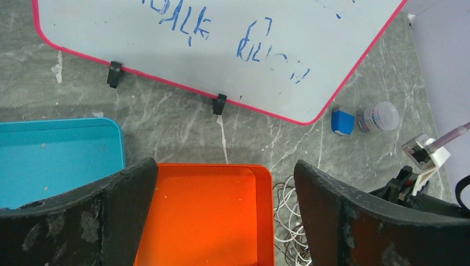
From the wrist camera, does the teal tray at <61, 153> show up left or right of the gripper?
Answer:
left
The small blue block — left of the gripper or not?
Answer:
no
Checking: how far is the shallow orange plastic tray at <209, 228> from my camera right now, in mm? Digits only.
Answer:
360
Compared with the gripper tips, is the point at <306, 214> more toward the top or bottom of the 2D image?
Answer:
bottom
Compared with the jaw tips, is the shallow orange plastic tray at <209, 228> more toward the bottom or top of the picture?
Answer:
bottom
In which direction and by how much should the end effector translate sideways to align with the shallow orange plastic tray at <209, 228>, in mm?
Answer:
left 31
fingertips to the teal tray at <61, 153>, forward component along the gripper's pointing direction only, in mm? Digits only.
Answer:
91
